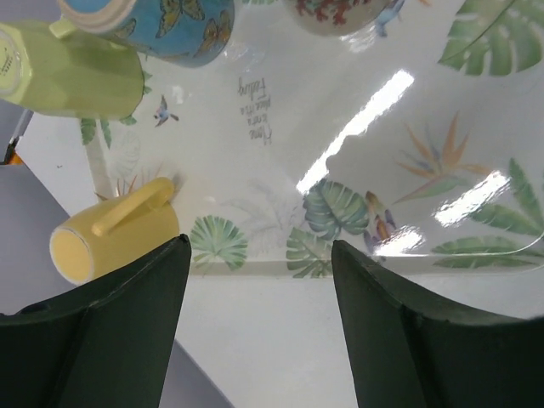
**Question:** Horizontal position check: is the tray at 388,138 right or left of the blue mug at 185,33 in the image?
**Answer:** Right.

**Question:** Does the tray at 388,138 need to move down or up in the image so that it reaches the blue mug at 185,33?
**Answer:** Up.

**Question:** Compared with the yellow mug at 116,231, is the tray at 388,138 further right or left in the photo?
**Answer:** Right.

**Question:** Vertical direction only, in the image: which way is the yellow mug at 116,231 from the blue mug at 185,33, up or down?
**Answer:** Down.

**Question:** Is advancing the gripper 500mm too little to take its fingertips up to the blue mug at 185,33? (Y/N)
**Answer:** N.

